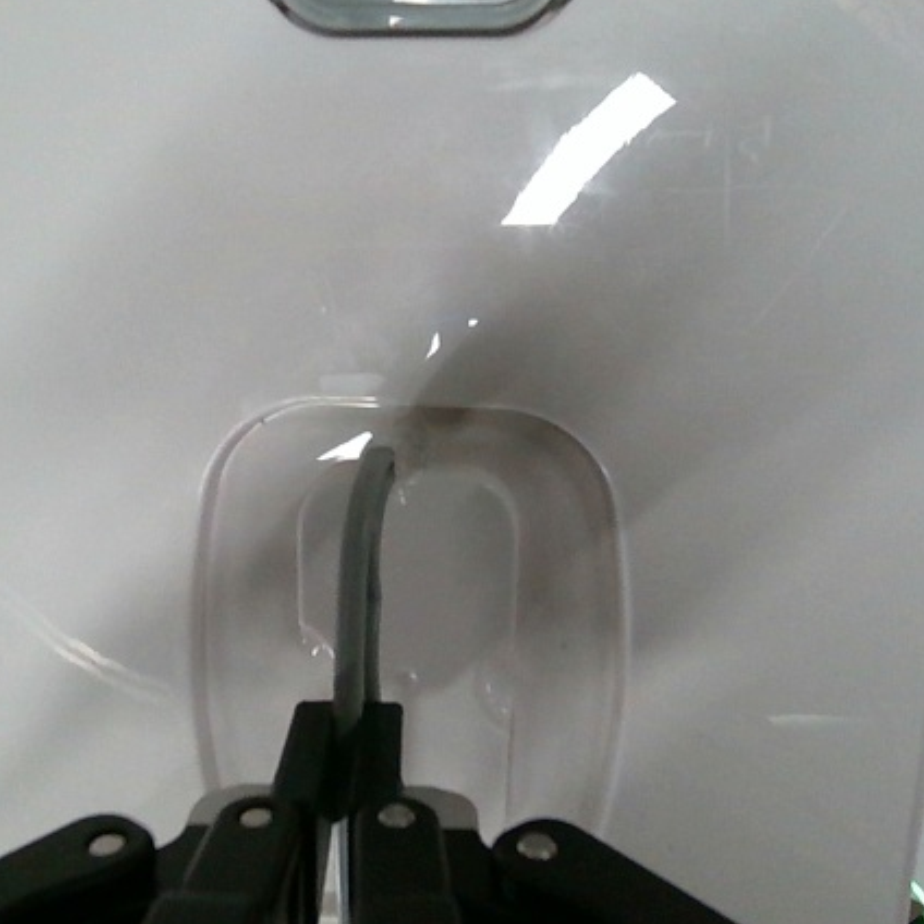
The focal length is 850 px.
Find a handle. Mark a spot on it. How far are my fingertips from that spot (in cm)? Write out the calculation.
Where the fingertips would meet: pixel (346, 753), depth ~ 16.4 cm
Handle: pixel (367, 580), depth ~ 17.0 cm
Forward = object depth - fingertip depth = 17.0 - 16.4 = 0.6 cm
Right of the fingertips ~ 0.4 cm
Down from the fingertips ~ -3.3 cm
Straight-line distance = sqrt(forward**2 + right**2 + down**2) = sqrt(0.6**2 + 0.4**2 + (-3.3)**2) = 3.4 cm
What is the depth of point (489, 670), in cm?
19.7
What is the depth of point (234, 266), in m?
0.176
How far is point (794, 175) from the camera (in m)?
0.167
